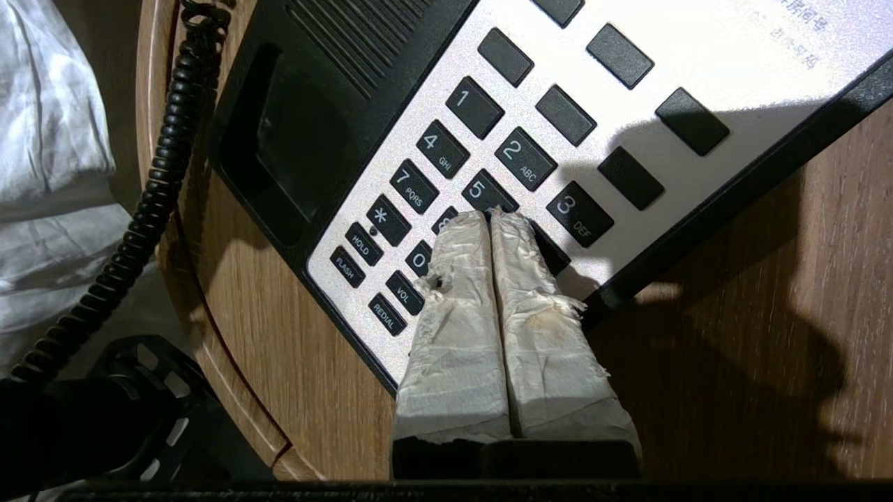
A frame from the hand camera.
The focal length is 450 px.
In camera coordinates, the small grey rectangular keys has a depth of 5 inches.
